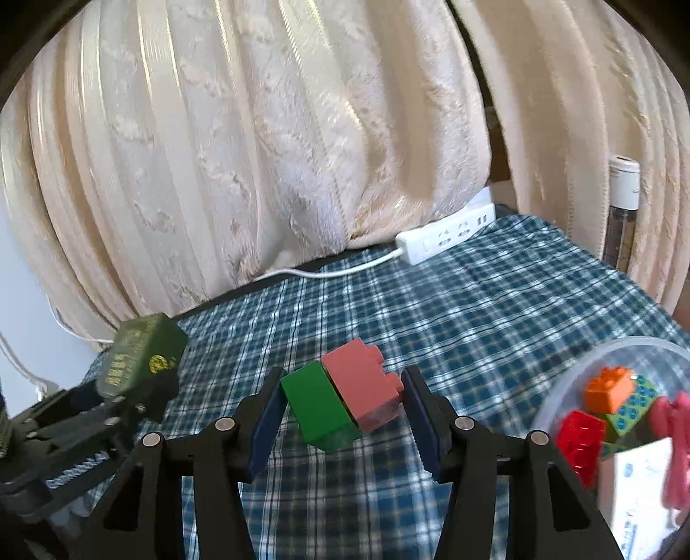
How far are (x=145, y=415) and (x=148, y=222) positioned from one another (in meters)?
0.46

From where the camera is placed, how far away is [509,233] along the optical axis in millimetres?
364

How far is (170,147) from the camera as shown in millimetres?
337

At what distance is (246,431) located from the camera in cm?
7.3

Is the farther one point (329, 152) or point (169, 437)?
point (329, 152)

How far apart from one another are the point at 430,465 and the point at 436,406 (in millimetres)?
21

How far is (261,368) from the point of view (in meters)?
0.30

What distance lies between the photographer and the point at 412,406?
0.09 metres

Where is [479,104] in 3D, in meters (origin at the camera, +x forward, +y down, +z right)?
(0.271, -0.293, 0.195)

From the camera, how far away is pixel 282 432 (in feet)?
0.72

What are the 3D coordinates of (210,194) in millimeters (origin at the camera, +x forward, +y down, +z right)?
(400, -195, -242)

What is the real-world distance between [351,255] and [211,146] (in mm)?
319

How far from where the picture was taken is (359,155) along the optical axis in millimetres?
361

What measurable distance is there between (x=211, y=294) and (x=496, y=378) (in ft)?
1.79

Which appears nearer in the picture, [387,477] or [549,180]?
[387,477]

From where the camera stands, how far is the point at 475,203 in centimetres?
38.5

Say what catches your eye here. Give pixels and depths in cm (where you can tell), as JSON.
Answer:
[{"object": "checked tabletop", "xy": [475, 302], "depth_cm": 27.3}, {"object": "joined green-and-pink bricks", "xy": [345, 399], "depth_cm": 9.7}, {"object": "clear tub", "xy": [561, 388]}]

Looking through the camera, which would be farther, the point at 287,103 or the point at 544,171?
the point at 544,171
